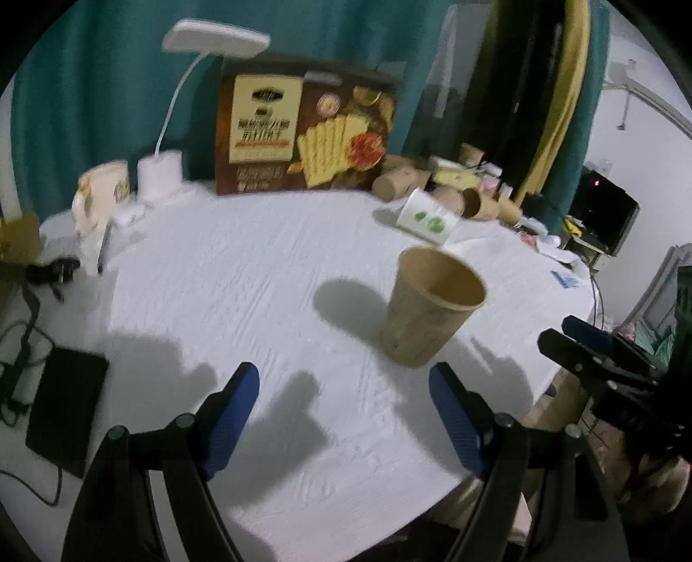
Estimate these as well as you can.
<question>Quick one: the spot at pixel (558, 182) or the spot at pixel (201, 158), which is farther out from the camera?</question>
<answer>the spot at pixel (558, 182)</answer>
<question>Work out how far the spot at pixel (518, 345) is from the camera's viewpoint.</question>
<answer>0.272m</answer>
<question>distance from camera to the spot at pixel (348, 152)?</question>
<answer>0.457m</answer>
